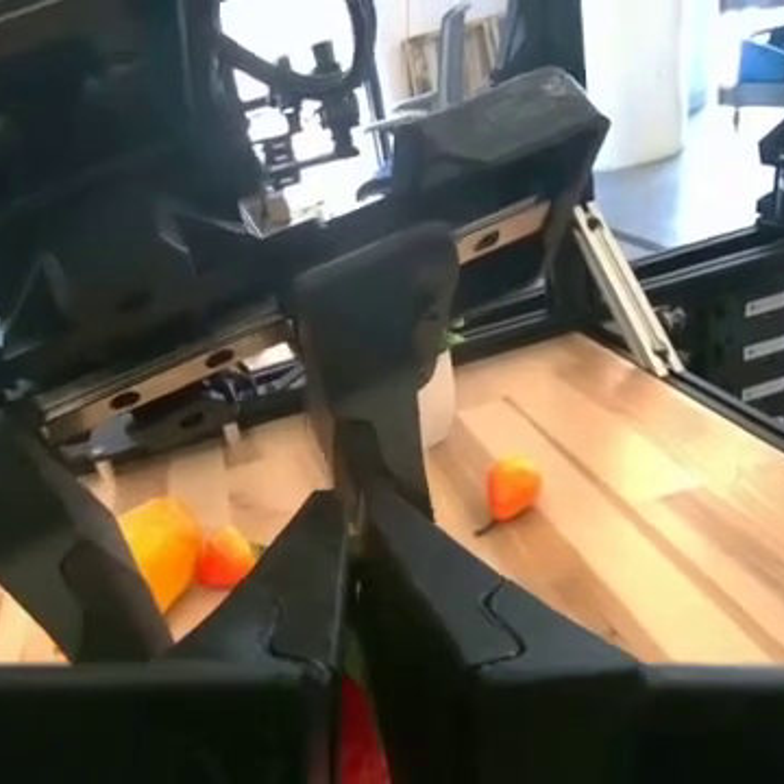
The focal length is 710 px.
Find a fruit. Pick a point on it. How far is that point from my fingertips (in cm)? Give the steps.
Where the fingertips would meet: pixel (359, 522), depth ≈ 11.0 cm
Fruit: pixel (229, 554), depth ≈ 40.0 cm
Forward = object depth - fingertip depth = 40.0 - 11.0 = 29.0 cm
Right of the fingertips ≈ -4.7 cm
Down from the fingertips ≈ 6.9 cm
Distance = sqrt(forward^2 + right^2 + down^2) = sqrt(29.0^2 + (-4.7)^2 + 6.9^2) = 30.2 cm
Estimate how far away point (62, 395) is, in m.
0.130
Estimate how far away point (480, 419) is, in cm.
51.1
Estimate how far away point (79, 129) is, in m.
0.107
